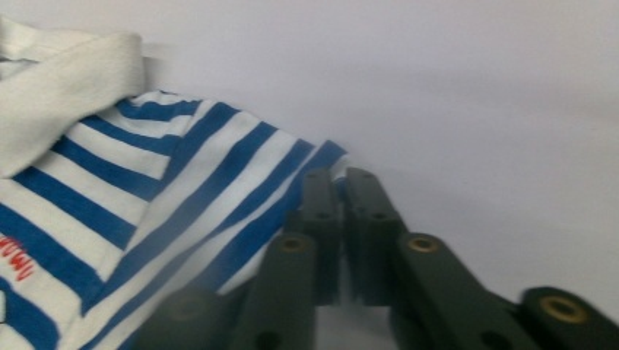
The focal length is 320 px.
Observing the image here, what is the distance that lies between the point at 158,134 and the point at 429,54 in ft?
0.43

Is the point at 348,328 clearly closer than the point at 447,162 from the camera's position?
Yes

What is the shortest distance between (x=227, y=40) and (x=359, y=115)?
8.6 cm

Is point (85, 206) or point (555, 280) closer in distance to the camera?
point (555, 280)

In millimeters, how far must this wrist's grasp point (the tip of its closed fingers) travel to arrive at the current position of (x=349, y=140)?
27

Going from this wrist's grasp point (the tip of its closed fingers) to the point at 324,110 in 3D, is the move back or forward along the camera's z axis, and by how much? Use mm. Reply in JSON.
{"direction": "forward", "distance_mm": 25}

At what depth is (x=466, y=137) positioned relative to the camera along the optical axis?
123 millimetres

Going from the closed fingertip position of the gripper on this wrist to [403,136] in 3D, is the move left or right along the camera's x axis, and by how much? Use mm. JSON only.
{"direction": "right", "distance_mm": 29}

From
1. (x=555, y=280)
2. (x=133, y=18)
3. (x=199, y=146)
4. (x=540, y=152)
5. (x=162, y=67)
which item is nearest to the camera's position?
(x=555, y=280)

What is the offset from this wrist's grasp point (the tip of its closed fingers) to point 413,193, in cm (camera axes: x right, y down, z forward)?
(2.9, 0.0, 0.2)

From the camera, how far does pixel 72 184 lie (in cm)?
14.0

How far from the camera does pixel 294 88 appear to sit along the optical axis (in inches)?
5.73

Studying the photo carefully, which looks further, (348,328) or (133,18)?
(133,18)

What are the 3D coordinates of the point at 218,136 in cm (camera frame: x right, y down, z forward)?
(-3.9, -1.6, 13.6)

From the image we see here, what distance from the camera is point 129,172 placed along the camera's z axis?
13.6 centimetres

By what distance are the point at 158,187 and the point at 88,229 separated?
0.097 ft

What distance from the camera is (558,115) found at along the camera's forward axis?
0.12 metres

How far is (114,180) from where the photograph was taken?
0.443ft

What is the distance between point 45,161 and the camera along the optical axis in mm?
157

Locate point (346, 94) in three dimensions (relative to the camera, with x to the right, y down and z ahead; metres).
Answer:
(0.017, -0.035, 0.140)

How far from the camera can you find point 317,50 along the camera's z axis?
155 mm

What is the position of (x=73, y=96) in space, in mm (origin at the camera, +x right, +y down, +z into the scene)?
(-122, -40, 163)

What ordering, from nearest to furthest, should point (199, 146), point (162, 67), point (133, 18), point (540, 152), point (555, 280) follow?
point (555, 280) → point (540, 152) → point (199, 146) → point (162, 67) → point (133, 18)

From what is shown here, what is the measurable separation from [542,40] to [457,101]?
5.3 cm

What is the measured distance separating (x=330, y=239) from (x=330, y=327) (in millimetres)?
38

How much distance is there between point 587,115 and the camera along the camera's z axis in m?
0.12
